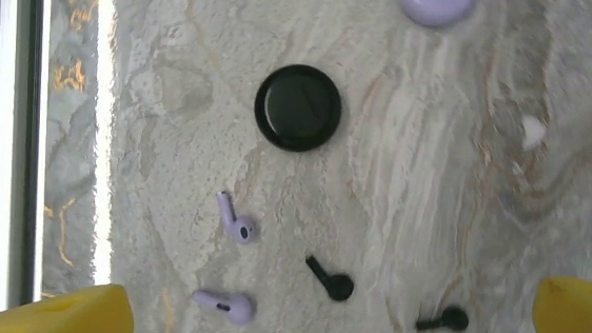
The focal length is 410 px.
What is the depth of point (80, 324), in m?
0.077
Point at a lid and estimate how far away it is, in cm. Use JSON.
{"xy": [297, 105], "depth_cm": 22.6}
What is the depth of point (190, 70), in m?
0.236
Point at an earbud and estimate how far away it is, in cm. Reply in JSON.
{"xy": [240, 228], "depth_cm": 23.0}
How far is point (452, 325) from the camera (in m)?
0.248
